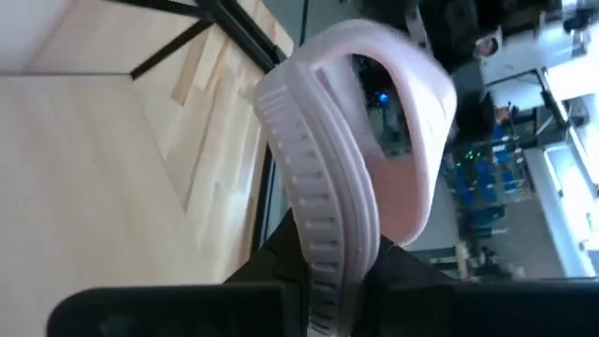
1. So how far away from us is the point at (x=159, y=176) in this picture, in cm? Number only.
33.9
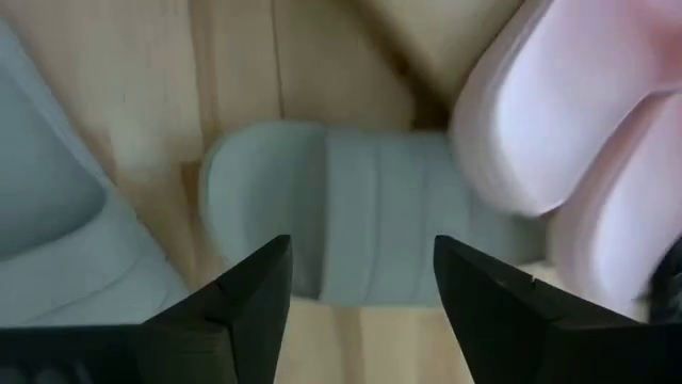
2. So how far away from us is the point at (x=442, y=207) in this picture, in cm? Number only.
17.8
